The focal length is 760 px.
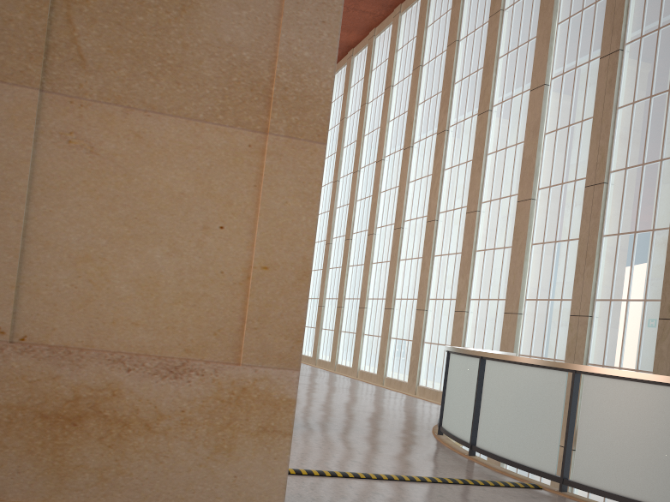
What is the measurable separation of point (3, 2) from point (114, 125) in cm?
125

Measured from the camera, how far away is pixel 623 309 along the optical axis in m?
18.9

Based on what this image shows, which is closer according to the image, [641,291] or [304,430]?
[304,430]

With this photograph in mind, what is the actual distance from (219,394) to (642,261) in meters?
14.7

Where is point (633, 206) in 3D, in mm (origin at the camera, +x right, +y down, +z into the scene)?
(7389, -1090, 19192)

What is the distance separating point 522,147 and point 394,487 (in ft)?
57.2

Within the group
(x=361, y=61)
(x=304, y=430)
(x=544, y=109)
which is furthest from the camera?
(x=361, y=61)

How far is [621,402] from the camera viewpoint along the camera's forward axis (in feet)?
31.5

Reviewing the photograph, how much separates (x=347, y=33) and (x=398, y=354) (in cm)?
1868

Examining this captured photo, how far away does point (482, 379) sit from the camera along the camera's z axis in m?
12.6

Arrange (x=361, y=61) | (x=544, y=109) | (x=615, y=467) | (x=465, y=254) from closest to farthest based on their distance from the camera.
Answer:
(x=615, y=467) → (x=544, y=109) → (x=465, y=254) → (x=361, y=61)

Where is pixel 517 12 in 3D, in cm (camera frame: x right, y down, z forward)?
(608, -793, 2641)

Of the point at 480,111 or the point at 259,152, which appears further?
the point at 480,111

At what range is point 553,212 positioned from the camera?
22442 millimetres

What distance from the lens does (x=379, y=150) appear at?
36.8 metres

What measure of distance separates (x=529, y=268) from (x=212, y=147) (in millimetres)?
17844

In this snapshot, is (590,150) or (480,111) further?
(480,111)

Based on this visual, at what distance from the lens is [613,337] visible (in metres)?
19.0

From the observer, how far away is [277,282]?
6771mm

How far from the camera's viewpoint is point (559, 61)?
2342cm

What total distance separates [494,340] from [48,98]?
20.0 metres

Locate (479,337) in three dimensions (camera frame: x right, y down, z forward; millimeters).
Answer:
(4814, 2879, 25291)

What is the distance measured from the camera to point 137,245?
6.44 m
